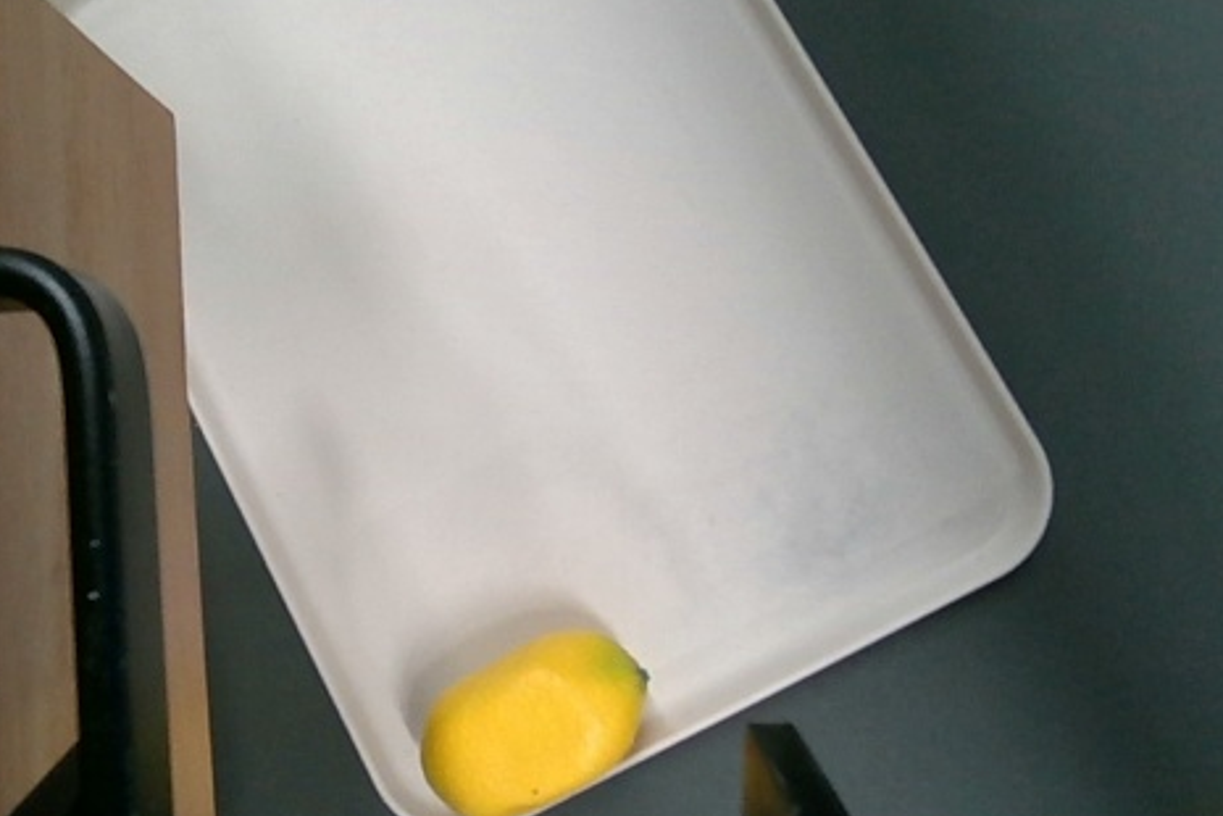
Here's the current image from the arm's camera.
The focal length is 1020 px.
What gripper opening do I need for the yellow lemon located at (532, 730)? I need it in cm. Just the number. 5.0
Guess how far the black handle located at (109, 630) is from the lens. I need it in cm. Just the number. 12.5
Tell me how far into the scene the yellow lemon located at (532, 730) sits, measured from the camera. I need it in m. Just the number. 0.335
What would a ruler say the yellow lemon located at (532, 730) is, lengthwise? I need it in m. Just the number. 0.081
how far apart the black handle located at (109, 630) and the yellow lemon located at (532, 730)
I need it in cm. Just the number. 23.3
